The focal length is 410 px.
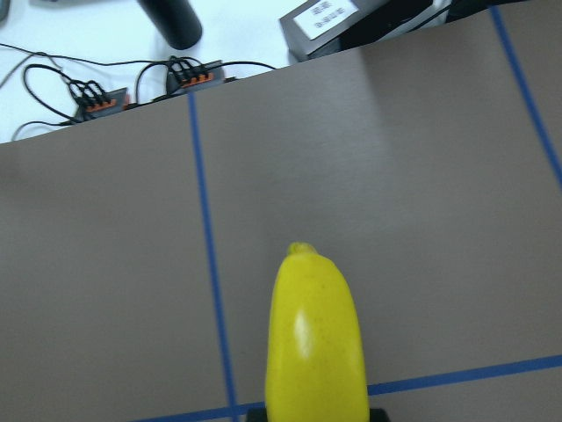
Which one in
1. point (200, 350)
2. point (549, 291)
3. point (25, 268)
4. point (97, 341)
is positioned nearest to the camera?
point (549, 291)

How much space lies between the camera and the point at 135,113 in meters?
0.598

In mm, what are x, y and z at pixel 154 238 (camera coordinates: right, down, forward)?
(-167, 38, 534)

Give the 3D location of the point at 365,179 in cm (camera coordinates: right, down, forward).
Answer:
(9.9, -3.5, 47.6)

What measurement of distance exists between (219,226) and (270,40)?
0.340 m

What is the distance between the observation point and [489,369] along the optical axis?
1.286ft

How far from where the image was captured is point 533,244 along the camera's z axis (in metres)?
0.410

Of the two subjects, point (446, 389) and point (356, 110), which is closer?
point (446, 389)

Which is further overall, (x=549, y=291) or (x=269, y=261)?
(x=269, y=261)

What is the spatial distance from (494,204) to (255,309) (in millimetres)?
288

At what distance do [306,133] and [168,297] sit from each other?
269mm

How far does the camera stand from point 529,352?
0.386m

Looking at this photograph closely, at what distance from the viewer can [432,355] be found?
1.339ft

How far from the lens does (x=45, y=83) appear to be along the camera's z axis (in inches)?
29.41

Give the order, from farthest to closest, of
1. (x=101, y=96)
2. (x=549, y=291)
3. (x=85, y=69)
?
(x=85, y=69) > (x=101, y=96) > (x=549, y=291)

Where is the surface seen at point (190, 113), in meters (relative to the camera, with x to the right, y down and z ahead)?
(-0.128, -0.135, 0.571)

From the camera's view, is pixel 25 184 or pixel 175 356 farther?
pixel 25 184

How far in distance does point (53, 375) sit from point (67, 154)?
1.025 feet

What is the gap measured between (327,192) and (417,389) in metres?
0.231

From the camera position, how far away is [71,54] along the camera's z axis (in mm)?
757

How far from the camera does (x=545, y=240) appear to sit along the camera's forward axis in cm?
40.8

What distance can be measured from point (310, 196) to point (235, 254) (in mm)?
115

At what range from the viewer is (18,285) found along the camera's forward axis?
57.4 centimetres
